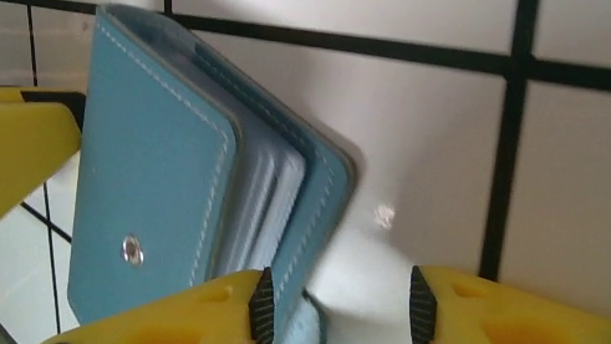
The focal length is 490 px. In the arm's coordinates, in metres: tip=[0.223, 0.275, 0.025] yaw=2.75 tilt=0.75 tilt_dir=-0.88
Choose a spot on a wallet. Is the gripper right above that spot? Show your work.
Wallet: pixel (208, 182)
Where the gripper would land: (386, 265)
Error right in the picture ≈ -0.027 m
Error up in the picture ≈ 0.019 m
Picture right, in the arm's axes = (cos(yaw), sin(yaw)) = (cos(2.75), sin(2.75)) = (-0.924, 0.382)
Picture up, in the arm's axes = (-sin(yaw), cos(yaw)) = (-0.382, -0.924)
Move = error right × picture right + error up × picture up = -0.027 × (-0.924, 0.382) + 0.019 × (-0.382, -0.924) = (0.018, -0.028) m
Target = tip + move = (0.223, 0.275) + (0.018, -0.028) = (0.241, 0.247) m
Length of the move = √(0.018² + (-0.028)²) = 0.033 m
Lined up (within 0.02 m)? 0.033 ≥ 0.02, so no
